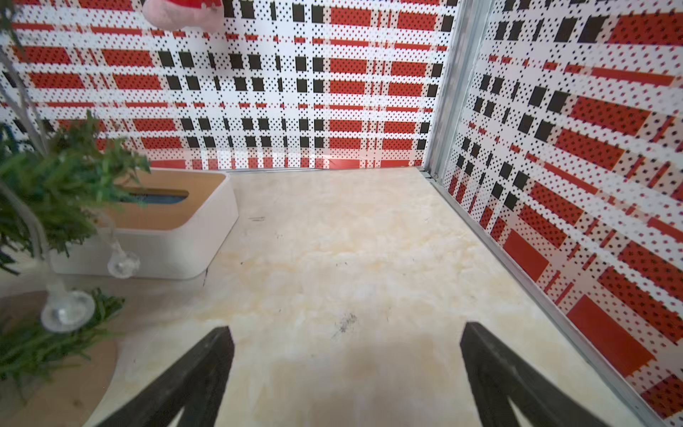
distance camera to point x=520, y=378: 7cm
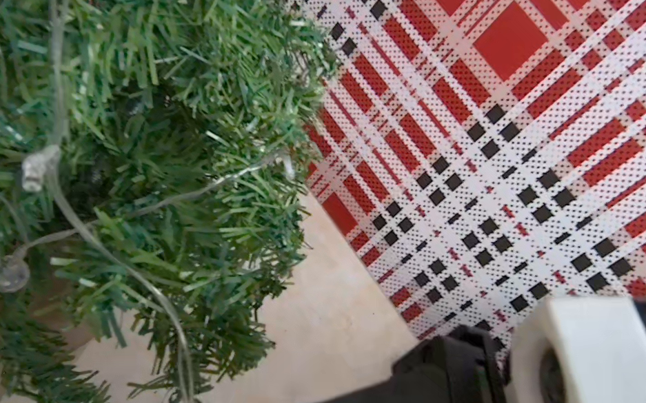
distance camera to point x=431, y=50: 67cm
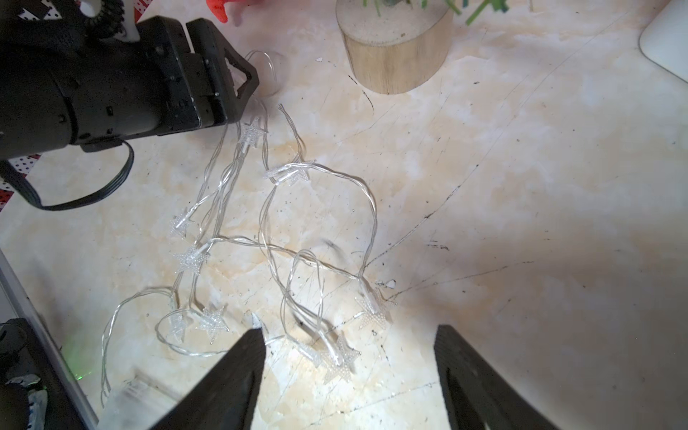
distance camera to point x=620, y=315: 15cm
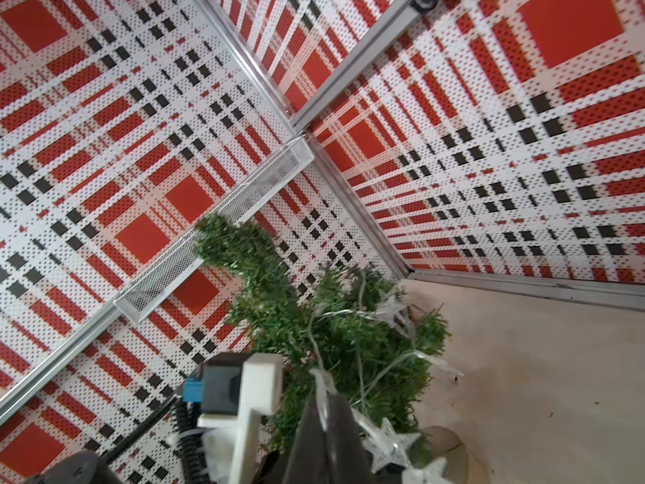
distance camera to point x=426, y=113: 50cm
